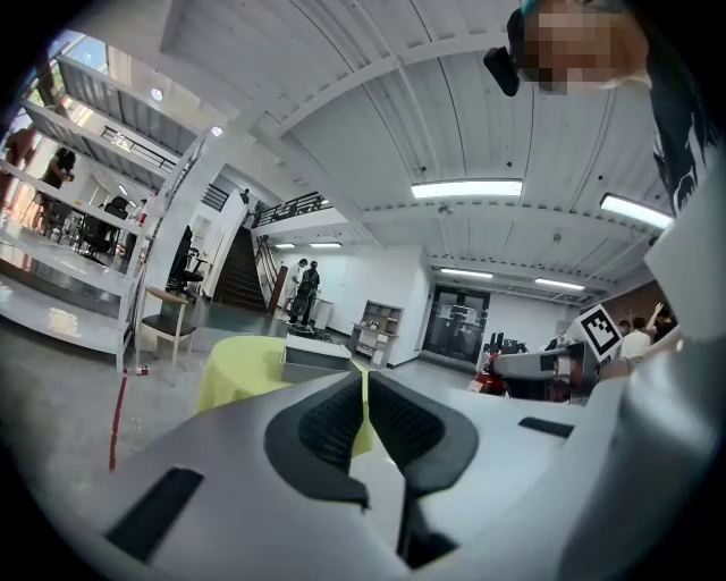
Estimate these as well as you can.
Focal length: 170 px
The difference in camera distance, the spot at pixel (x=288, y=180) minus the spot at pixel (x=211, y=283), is 13.8ft.
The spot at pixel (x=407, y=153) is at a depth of 5.6ft.
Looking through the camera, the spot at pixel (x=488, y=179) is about 4.3ft away.
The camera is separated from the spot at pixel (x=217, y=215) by 16.0ft.
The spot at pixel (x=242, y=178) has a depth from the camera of 18.7ft.
